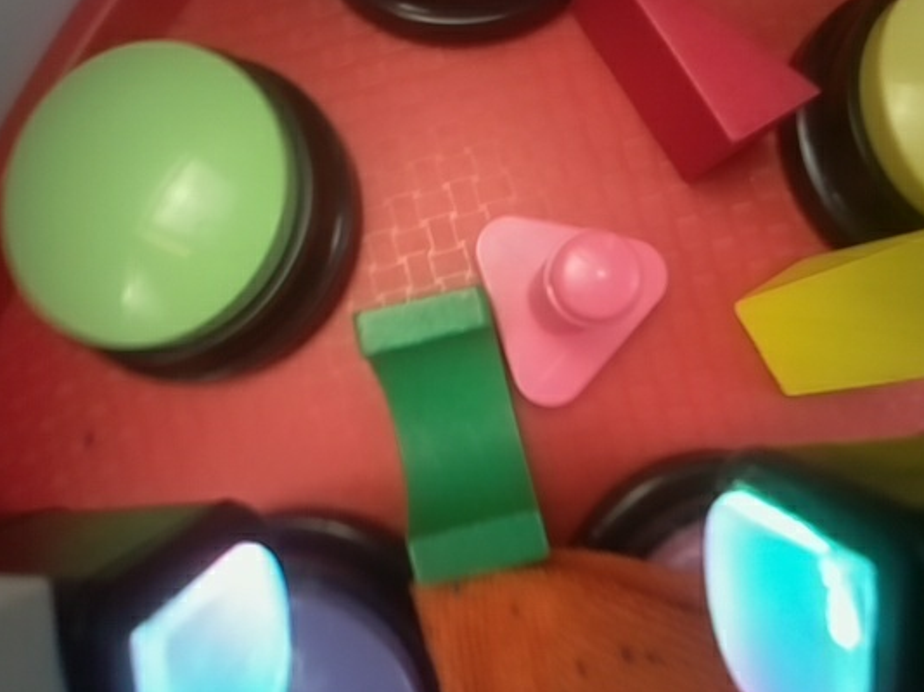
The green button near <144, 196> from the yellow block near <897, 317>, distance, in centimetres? 16.8
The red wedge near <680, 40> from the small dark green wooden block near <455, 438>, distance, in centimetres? 10.8
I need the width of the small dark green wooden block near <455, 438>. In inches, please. 1.2
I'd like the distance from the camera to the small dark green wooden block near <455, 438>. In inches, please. 5.5
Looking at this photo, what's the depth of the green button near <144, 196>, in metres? 0.123
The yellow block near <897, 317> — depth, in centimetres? 12.0
